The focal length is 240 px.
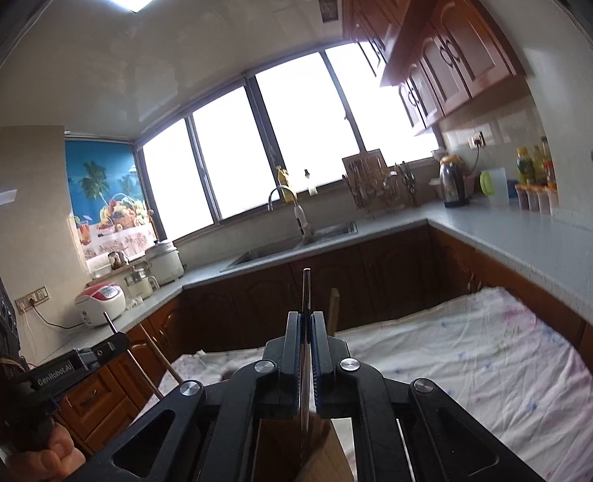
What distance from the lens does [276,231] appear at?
5.959 feet

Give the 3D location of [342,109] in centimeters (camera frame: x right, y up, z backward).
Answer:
(34.9, 103.6, -167.3)

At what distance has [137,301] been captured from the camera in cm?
123.3

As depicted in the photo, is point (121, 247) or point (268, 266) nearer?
point (268, 266)

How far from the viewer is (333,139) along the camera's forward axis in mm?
1735

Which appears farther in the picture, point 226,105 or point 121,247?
point 226,105

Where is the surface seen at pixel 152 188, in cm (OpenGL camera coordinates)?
(-145.8, 55.2, -210.3)

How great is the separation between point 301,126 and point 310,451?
1948mm

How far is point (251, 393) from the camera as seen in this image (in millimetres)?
61

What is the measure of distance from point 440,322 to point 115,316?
1440mm

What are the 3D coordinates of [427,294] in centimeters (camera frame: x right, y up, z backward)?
(67.8, -26.8, -110.4)

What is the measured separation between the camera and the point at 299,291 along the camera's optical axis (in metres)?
1.23

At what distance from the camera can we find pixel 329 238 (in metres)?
1.29

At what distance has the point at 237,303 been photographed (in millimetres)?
1307

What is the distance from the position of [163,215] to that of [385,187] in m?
2.01

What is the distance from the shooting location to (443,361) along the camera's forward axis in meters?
0.29

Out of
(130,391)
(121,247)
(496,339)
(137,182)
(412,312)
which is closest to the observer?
(496,339)

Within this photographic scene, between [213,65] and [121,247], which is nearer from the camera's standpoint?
[213,65]

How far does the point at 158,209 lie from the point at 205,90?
122.8 cm

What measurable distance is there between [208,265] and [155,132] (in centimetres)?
148.9

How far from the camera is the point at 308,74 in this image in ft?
5.42

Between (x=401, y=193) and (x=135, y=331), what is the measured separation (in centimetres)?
167.2

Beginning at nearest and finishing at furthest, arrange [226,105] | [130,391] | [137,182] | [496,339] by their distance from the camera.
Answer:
1. [496,339]
2. [130,391]
3. [226,105]
4. [137,182]
